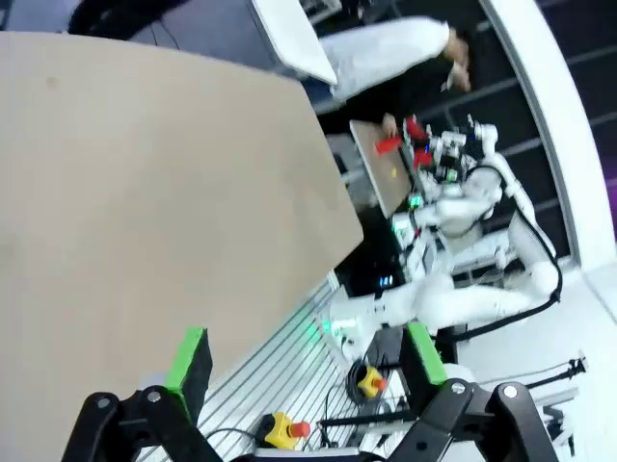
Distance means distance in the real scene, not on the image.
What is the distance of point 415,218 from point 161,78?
72.81 inches

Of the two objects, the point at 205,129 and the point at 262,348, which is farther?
the point at 262,348

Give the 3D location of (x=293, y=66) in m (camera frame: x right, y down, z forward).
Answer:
(-0.051, -0.644, 1.219)

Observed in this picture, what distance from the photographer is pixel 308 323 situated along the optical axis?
3.298 ft

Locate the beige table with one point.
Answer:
(146, 192)

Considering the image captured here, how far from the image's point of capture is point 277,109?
92.9cm

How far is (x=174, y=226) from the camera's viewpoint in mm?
511

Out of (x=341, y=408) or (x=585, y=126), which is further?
(x=585, y=126)

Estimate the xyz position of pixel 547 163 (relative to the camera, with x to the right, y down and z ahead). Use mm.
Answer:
(2825, -871, 3390)

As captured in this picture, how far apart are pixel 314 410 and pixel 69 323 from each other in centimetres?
74.1

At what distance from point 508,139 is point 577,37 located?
62.27 inches

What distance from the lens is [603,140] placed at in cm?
283.1

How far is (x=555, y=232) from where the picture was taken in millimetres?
3595

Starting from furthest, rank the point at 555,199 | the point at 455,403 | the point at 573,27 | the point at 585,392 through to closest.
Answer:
the point at 555,199, the point at 573,27, the point at 585,392, the point at 455,403

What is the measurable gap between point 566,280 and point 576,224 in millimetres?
672

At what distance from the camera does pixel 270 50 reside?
1.16 metres

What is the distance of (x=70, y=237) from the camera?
0.36 m

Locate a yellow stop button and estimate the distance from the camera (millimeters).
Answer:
(274,429), 667 millimeters

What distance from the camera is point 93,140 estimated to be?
416 mm
